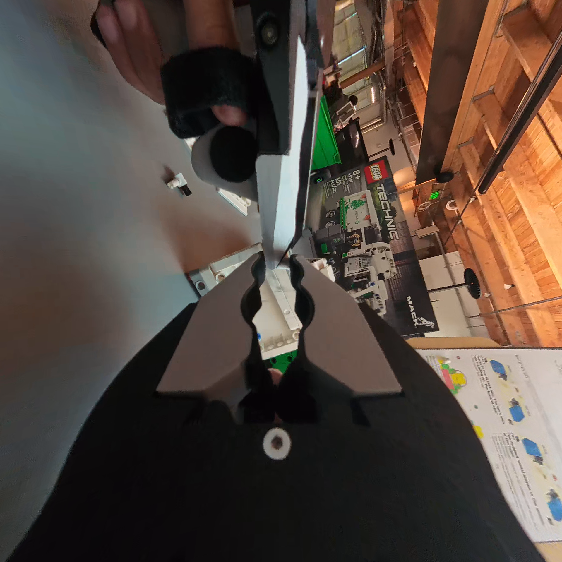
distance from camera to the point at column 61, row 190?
0.108 metres, roughly.
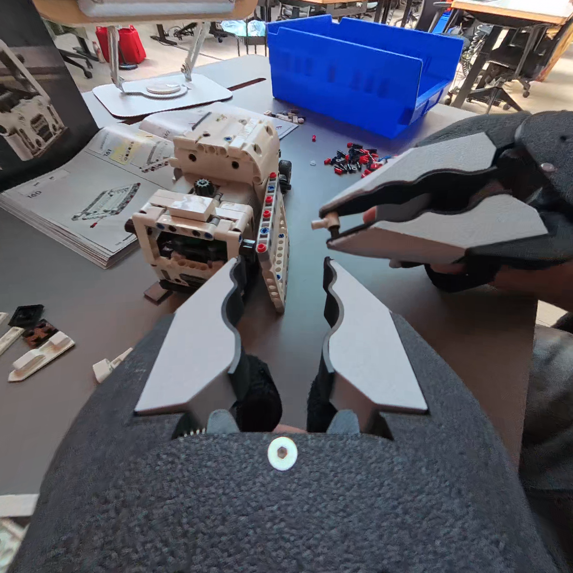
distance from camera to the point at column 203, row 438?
0.052 metres, roughly.
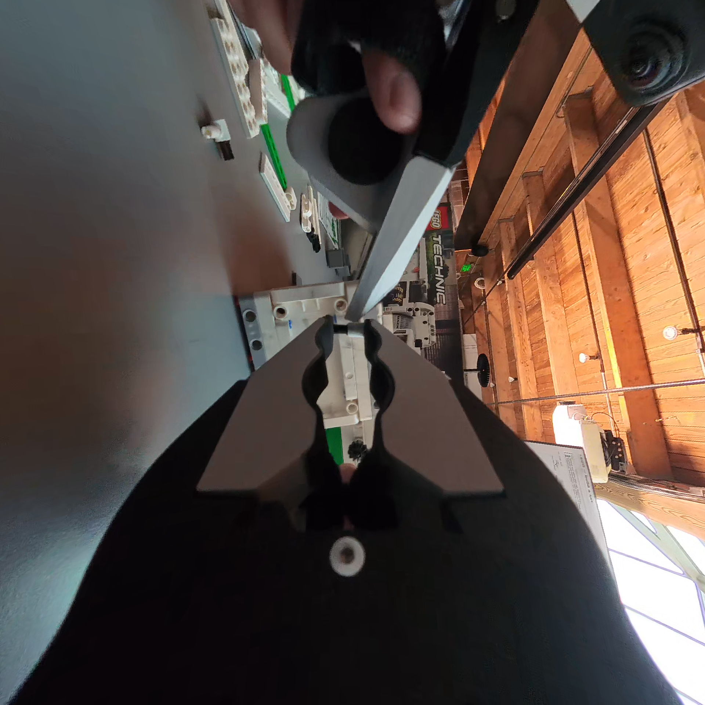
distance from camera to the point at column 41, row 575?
0.066 metres, roughly.
